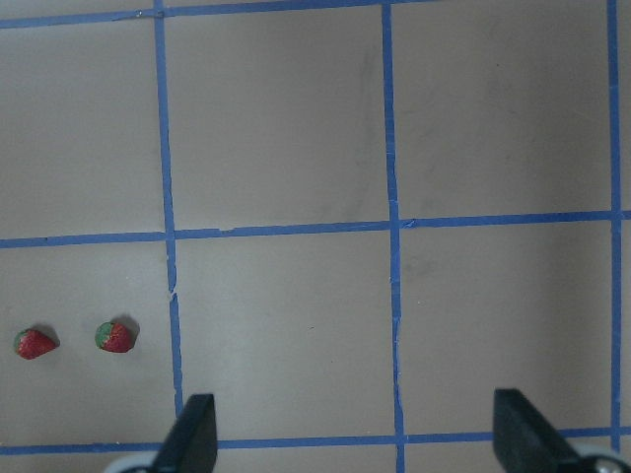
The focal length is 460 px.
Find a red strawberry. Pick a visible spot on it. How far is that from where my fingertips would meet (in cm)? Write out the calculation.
Where the fingertips would meet: pixel (351, 402), depth ≈ 16.0 cm
Red strawberry: pixel (32, 344), depth ≈ 48.1 cm
Forward = object depth - fingertip depth = 48.1 - 16.0 = 32.1 cm
Right of the fingertips ≈ -31.3 cm
Down from the fingertips ≈ 5.5 cm
Straight-line distance = sqrt(forward^2 + right^2 + down^2) = sqrt(32.1^2 + (-31.3)^2 + 5.5^2) = 45.2 cm
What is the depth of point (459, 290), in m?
0.491
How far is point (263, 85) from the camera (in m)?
0.484
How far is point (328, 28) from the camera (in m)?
0.480
